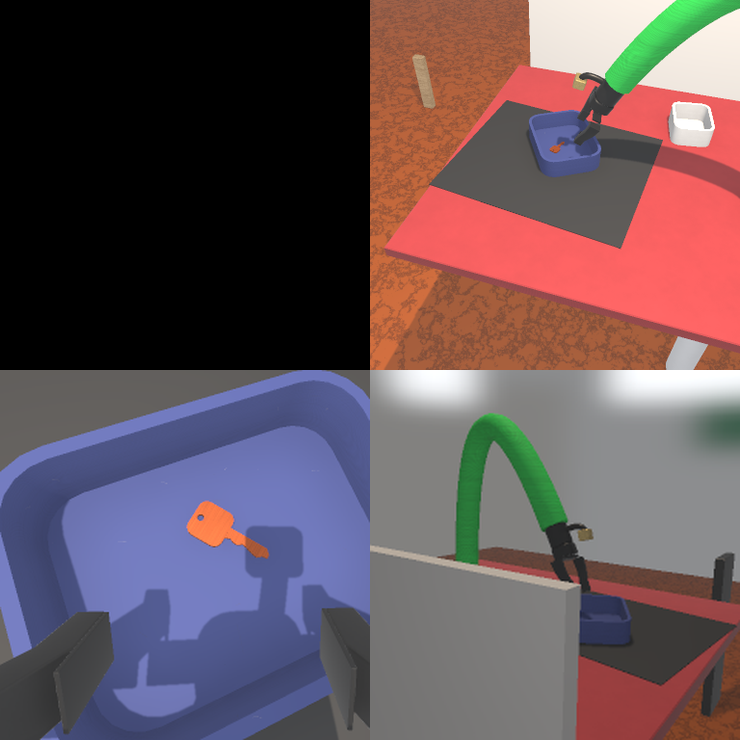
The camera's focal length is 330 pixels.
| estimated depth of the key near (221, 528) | 187mm |
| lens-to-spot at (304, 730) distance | 173mm |
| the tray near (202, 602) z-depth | 184mm |
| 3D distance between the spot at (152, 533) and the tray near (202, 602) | 48mm |
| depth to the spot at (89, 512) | 197mm |
